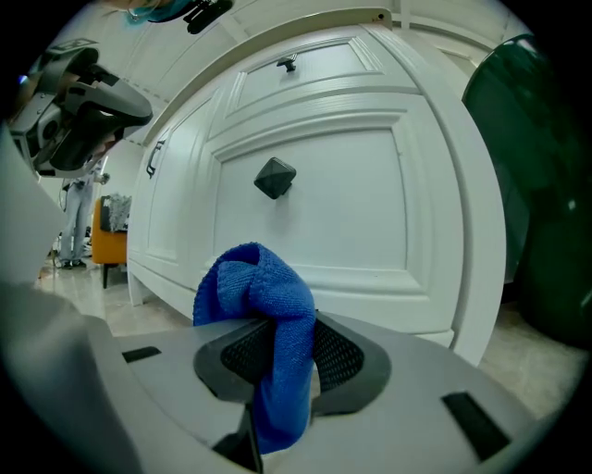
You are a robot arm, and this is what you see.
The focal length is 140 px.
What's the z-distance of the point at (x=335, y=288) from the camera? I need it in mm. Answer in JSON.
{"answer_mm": 104}
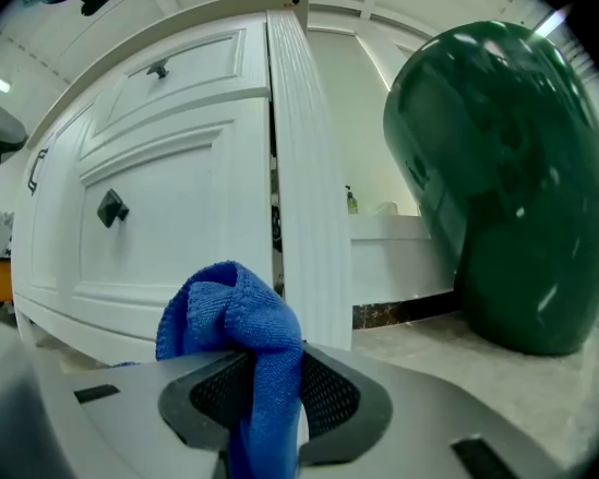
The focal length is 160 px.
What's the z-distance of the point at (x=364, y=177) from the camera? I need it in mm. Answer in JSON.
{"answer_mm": 882}
